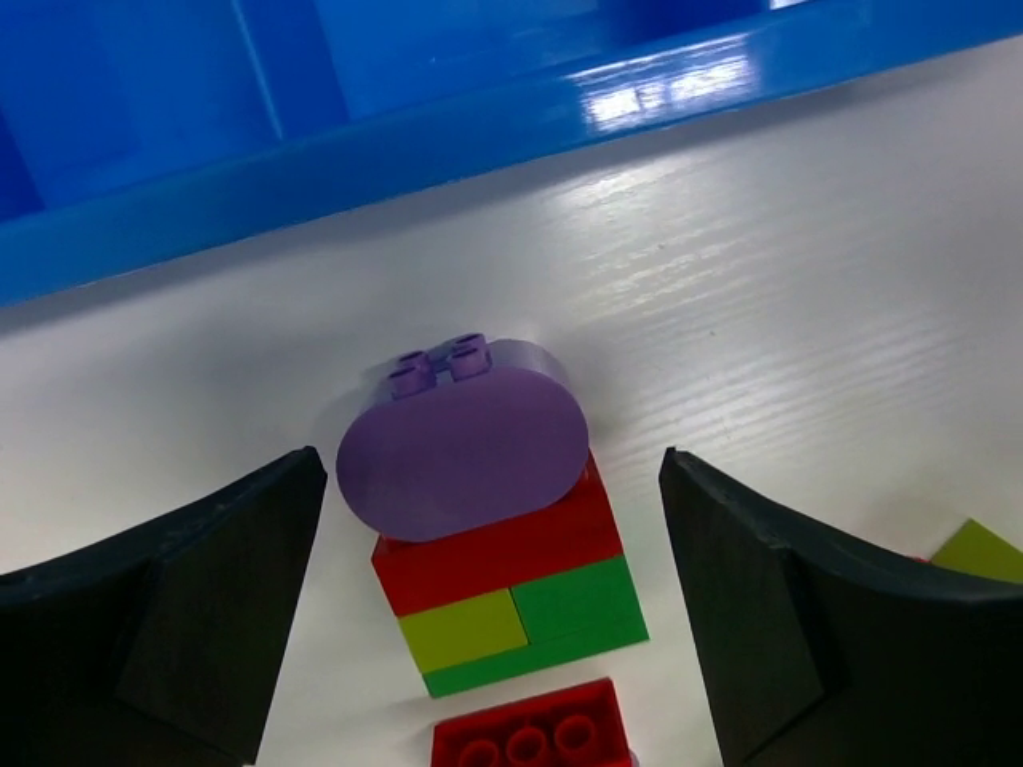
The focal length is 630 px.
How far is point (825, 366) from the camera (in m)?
0.182
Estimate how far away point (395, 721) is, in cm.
21.4
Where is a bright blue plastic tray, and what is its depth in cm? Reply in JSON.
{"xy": [171, 128], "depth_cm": 15.6}
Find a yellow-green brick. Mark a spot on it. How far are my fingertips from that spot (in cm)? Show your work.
Where the fingertips would meet: pixel (489, 462), depth ≈ 14.9 cm
Yellow-green brick: pixel (470, 630), depth ≈ 16.8 cm
Forward = object depth - fingertip depth = 16.8 - 14.9 = 1.9 cm
Right of the fingertips ≈ -0.6 cm
Down from the fingertips ≈ 4.8 cm
Straight-line distance = sqrt(forward^2 + right^2 + down^2) = sqrt(1.9^2 + (-0.6)^2 + 4.8^2) = 5.2 cm
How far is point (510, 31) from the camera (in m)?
0.152
